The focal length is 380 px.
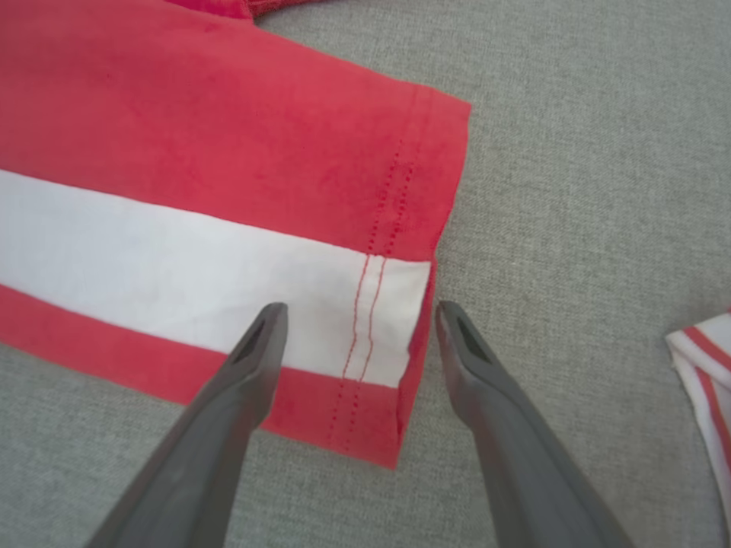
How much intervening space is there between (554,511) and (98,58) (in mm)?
167

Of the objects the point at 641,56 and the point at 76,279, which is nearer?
the point at 76,279

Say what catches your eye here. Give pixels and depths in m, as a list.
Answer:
- shorts [154,114]: 0.116 m

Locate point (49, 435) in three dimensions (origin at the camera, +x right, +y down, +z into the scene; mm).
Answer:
(-94, 48, 110)

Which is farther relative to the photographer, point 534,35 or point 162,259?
point 534,35

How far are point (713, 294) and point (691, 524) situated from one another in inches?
2.75

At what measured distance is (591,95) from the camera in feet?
0.452

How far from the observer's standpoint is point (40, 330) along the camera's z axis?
4.30 inches

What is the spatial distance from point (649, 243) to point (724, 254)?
27 mm

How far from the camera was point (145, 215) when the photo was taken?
114 mm

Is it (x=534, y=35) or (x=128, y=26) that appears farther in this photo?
(x=534, y=35)

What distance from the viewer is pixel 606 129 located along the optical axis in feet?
0.436

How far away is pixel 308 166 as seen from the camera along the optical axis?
0.110m

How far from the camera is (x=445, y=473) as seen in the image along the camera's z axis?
10.5 cm

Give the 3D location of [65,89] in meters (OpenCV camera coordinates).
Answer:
(-0.098, -0.061, 0.120)

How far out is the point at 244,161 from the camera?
0.369ft

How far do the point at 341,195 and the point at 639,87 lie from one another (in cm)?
12.8

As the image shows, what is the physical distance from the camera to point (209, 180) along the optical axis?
0.113 m
